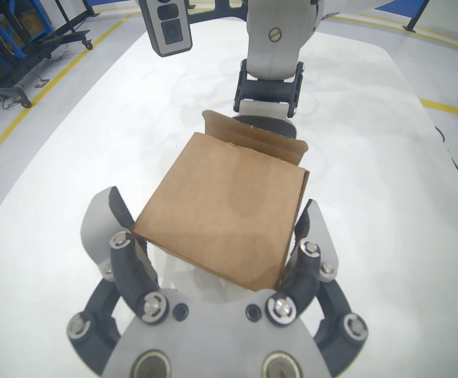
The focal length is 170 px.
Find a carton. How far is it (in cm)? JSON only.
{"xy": [225, 211], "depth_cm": 9.4}
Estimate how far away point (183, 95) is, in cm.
26.9
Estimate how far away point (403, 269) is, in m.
0.150
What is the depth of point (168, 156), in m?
0.213
